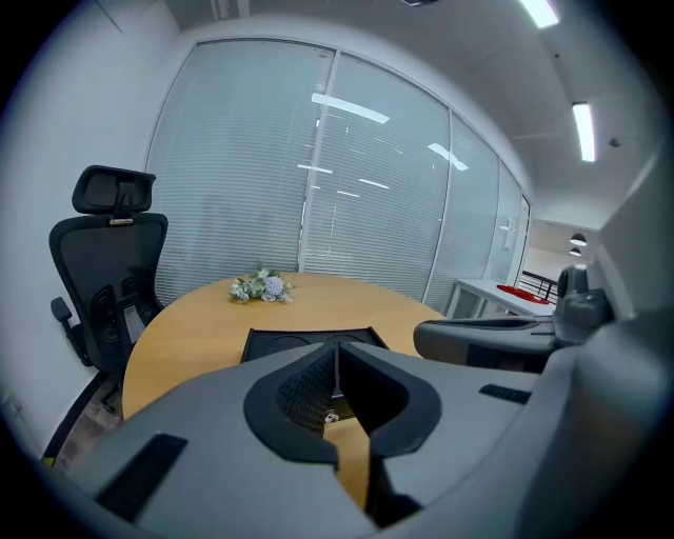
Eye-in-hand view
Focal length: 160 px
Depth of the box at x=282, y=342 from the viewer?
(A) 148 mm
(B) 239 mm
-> (B) 239 mm
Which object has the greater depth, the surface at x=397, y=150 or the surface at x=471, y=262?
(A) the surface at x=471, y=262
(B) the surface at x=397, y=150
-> (A) the surface at x=471, y=262
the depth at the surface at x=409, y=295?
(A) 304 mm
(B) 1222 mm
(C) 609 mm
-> (B) 1222 mm
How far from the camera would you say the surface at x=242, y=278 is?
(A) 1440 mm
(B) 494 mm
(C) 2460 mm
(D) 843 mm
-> (B) 494 mm
